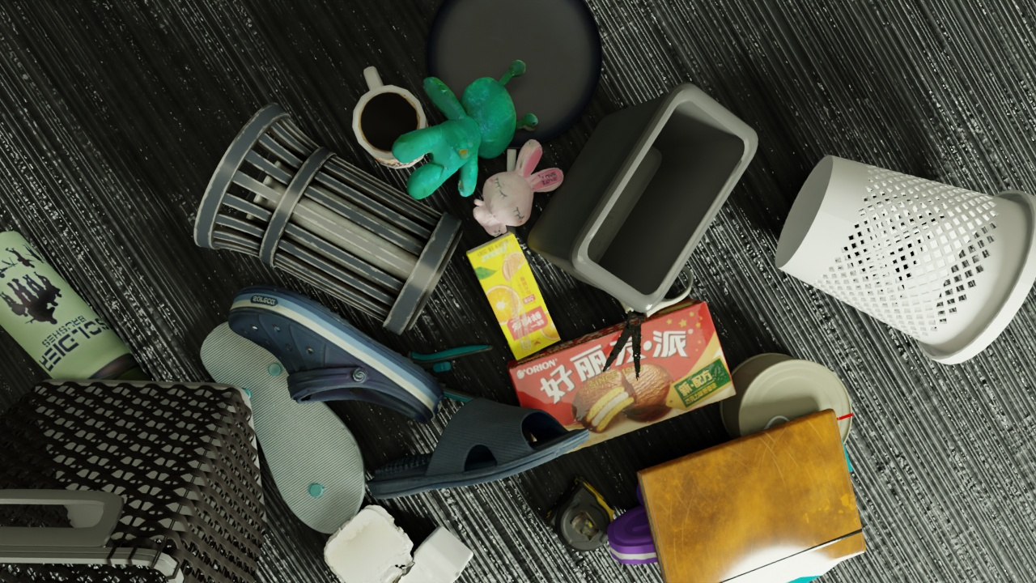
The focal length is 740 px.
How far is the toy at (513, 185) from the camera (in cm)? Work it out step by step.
Endpoints: (487, 233), (557, 167)
Real size ≈ 10.6 cm
Size in the image = √((557 − 487)² + (233 − 167)²) = 96 px
Depth = focal length × real size / size in the image = 740 × 10.6 / 96 = 81.7 cm
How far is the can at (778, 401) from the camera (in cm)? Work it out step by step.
Endpoints: (720, 406), (852, 410)
Real size ≈ 15.3 cm
Size in the image = √((852 − 720)² + (410 − 406)²) = 132 px
Depth = focal length × real size / size in the image = 740 × 15.3 / 132 = 85.8 cm
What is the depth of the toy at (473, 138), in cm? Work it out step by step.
Endpoints: (522, 62), (411, 196)
Real size ≈ 18.2 cm
Size in the image = √((522 − 411)² + (196 − 62)²) = 174 px
Depth = focal length × real size / size in the image = 740 × 18.2 / 174 = 77.4 cm
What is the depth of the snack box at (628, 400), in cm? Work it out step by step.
Endpoints: (519, 405), (718, 337)
Real size ≈ 23.9 cm
Size in the image = √((718 − 519)² + (405 − 337)²) = 210 px
Depth = focal length × real size / size in the image = 740 × 23.9 / 210 = 84.2 cm
